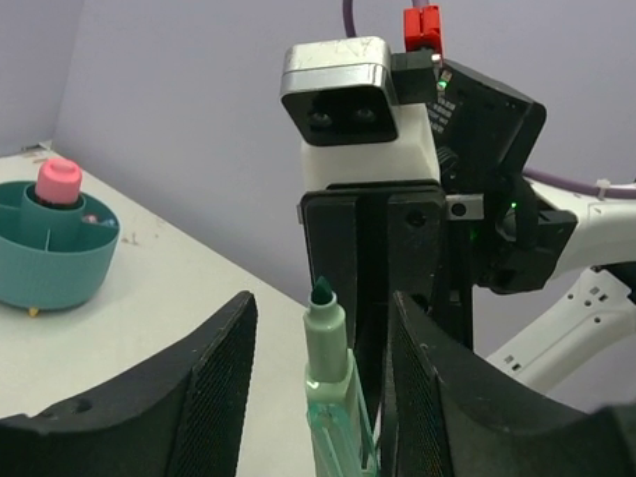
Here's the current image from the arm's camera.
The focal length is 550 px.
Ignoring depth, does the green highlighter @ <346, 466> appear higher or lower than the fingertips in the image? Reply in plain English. In the image, the green highlighter @ <346, 466> appears lower than the fingertips.
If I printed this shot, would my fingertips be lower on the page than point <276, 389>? No.
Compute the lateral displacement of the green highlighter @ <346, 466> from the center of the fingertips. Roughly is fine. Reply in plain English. Measured left/right from the fingertips, the green highlighter @ <346, 466> sits 8 mm to the right.
